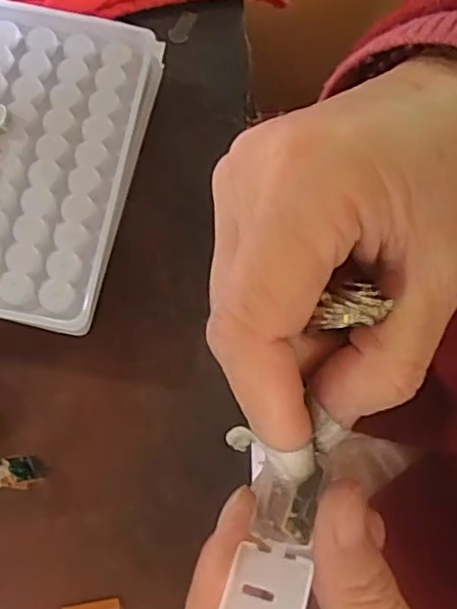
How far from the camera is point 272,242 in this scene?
142 millimetres

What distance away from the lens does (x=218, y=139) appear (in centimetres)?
27.8

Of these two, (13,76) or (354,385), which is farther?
(13,76)

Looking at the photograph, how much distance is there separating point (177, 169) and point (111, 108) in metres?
0.041

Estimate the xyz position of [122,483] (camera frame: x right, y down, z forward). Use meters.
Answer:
(-0.043, 0.070, 0.246)

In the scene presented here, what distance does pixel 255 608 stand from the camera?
0.153m

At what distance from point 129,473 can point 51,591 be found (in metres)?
0.052

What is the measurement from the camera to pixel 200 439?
0.247m

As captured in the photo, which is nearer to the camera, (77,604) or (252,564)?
(252,564)

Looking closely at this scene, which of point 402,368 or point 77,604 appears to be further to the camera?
point 77,604

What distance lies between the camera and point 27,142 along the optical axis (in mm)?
244

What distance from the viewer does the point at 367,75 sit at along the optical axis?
195mm

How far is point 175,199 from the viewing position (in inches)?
10.73

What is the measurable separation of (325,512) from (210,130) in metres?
0.180

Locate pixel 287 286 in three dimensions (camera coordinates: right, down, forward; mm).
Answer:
(13, -4, 142)

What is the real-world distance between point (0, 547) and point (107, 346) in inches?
3.47

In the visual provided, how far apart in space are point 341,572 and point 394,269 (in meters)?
0.076

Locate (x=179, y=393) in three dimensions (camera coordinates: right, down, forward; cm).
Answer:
(-2.0, 3.6, 25.1)

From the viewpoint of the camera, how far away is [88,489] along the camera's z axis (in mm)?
246

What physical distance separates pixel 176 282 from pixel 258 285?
0.410 ft

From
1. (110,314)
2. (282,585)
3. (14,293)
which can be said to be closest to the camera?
(282,585)

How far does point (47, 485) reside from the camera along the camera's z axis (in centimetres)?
24.6

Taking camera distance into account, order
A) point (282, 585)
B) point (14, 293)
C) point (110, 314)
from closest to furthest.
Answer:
1. point (282, 585)
2. point (14, 293)
3. point (110, 314)
